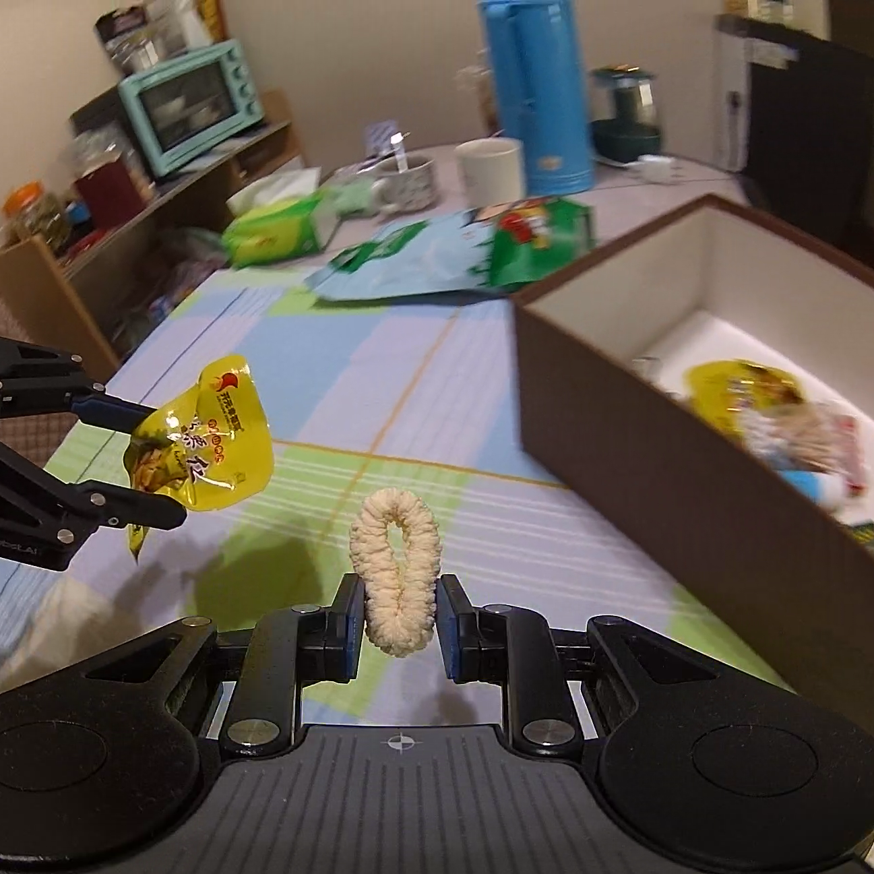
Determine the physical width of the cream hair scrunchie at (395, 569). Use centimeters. 2.5
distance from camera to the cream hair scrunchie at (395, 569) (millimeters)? 145
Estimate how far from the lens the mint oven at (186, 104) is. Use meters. 1.009
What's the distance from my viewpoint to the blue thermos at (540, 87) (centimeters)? 48.3
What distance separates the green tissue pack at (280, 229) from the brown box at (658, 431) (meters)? 0.546
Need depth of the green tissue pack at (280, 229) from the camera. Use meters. 0.582
